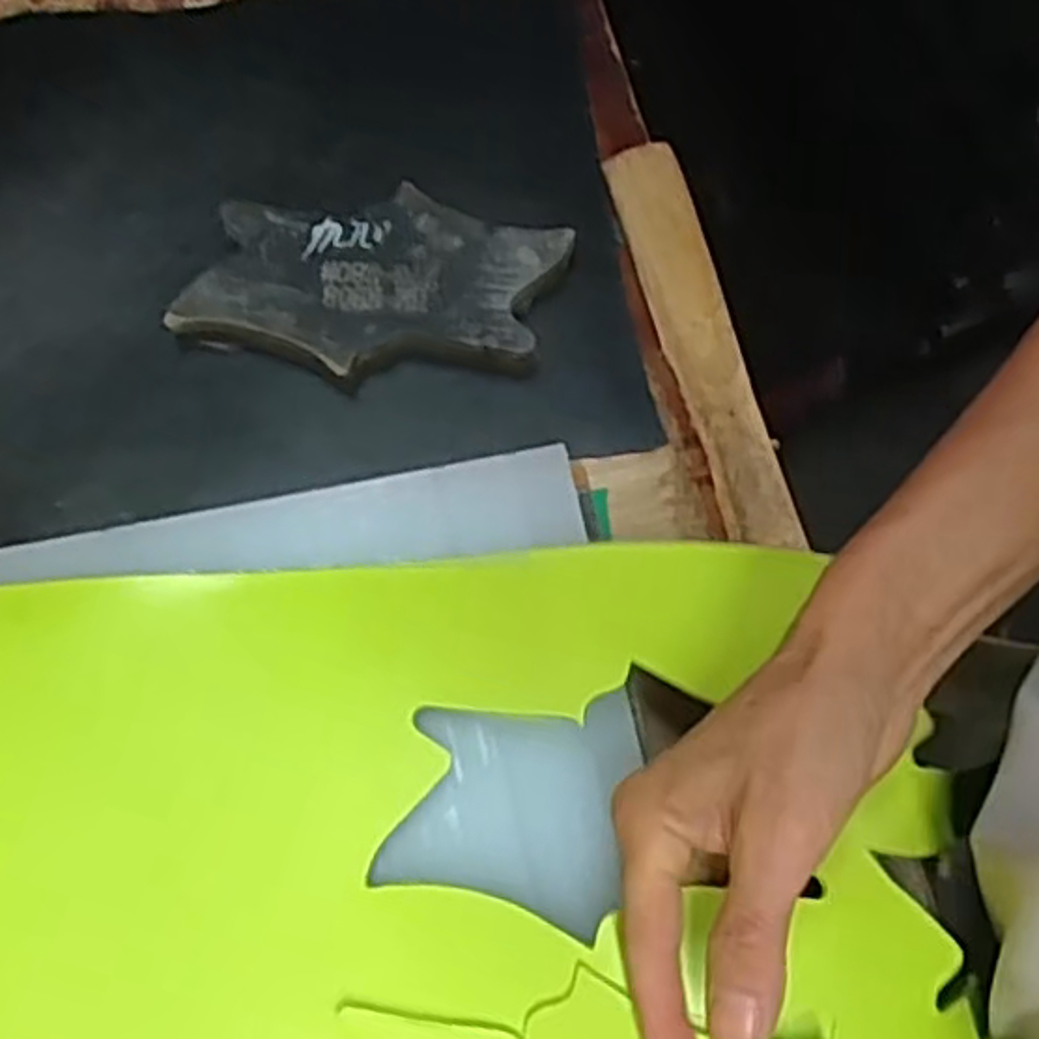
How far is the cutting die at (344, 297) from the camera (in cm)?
52.2
